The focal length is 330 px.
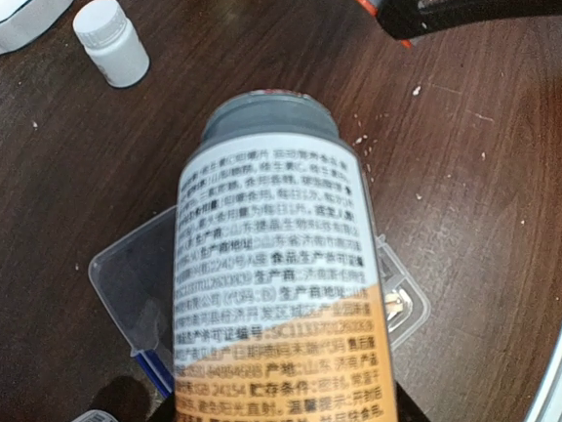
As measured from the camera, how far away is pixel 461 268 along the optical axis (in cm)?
17.9

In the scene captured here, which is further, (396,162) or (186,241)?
(396,162)

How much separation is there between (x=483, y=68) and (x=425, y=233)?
0.153 metres

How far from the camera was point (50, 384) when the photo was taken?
0.498 feet

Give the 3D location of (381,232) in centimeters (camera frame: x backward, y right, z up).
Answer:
(-18.1, 5.8, -1.2)

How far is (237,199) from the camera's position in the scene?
0.209 ft

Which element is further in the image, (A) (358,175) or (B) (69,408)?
(B) (69,408)

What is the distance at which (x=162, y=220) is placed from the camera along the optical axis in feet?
0.579

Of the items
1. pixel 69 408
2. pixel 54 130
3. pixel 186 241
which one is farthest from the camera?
pixel 54 130

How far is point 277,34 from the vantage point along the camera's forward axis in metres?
0.209

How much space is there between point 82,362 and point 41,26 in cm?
26.1

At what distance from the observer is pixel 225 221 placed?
0.204 ft

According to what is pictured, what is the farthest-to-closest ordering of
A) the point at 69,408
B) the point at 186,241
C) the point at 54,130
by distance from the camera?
the point at 54,130 → the point at 69,408 → the point at 186,241

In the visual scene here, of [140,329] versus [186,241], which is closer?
[186,241]

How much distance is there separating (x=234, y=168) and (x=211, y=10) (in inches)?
8.19

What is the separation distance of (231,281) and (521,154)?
242 mm

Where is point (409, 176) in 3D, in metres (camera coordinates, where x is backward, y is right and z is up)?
(-0.190, 0.078, 0.021)

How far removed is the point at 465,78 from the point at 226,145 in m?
0.224

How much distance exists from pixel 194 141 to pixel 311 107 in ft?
0.399

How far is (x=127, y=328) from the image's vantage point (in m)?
0.163

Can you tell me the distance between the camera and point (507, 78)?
214mm

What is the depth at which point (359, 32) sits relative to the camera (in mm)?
213

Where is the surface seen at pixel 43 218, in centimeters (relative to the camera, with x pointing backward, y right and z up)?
(-17.4, -15.3, -0.4)
